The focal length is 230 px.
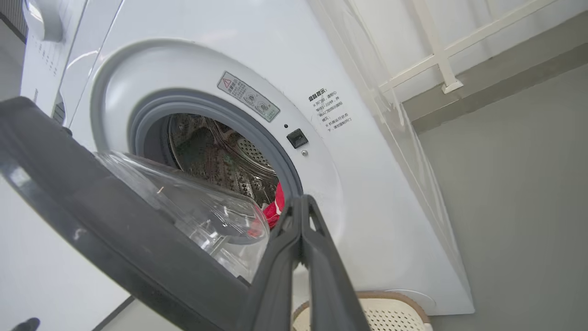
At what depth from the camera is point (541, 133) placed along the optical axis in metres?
0.623

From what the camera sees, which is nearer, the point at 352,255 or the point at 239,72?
the point at 239,72

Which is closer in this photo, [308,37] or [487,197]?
[308,37]

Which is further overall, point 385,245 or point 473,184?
point 473,184

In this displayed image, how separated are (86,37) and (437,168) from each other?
0.925m

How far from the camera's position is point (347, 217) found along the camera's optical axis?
0.335 meters

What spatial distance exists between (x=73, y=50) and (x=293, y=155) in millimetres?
335

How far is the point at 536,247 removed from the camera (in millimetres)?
432

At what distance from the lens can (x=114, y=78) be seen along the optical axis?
1.064 ft

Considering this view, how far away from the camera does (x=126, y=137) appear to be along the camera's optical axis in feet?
1.305

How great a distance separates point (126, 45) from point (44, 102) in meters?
0.254

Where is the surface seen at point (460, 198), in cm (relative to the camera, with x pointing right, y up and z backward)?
(47.1, -4.1, -62.7)

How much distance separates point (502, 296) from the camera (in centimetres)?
40.9

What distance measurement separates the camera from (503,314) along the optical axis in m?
0.390

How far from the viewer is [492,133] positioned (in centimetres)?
74.8

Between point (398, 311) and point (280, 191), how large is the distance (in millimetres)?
311

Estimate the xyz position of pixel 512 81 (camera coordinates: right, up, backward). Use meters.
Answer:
(0.819, 0.388, -0.803)

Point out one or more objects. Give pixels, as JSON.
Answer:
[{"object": "door", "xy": [92, 216]}]
